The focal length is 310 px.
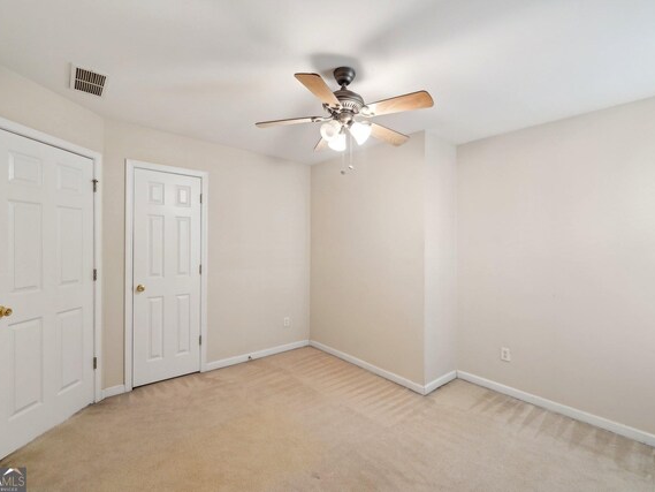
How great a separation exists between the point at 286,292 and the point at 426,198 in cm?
214

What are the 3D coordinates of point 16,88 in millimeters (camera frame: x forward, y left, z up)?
(1989, 2057, 1044)

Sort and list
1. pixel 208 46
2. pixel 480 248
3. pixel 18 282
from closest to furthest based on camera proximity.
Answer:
pixel 208 46, pixel 18 282, pixel 480 248

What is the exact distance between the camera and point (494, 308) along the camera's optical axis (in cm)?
305

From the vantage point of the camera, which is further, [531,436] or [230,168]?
[230,168]

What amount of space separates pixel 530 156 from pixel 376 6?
2.13 m

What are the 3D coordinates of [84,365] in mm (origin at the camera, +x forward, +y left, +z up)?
(2545, 2046, -1006)

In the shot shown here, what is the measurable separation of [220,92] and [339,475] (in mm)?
2689

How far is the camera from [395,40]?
5.45 feet

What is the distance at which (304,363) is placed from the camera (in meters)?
3.62

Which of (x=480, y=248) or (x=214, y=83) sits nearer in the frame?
(x=214, y=83)

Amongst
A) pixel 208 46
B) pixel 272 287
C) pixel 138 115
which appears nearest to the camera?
pixel 208 46

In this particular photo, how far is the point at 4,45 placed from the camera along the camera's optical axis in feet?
5.60

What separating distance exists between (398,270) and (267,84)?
210 centimetres

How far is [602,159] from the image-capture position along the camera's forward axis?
2.45 metres

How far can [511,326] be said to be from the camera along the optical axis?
2937 mm

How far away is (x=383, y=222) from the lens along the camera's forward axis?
336cm

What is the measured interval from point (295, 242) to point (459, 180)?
2.14 metres

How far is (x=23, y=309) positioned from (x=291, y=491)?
2.14 m

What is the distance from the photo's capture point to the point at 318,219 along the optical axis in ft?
13.8

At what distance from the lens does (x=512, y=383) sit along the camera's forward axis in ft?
9.58

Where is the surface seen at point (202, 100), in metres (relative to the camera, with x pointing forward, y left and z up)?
(2.37, 0.98, 1.13)
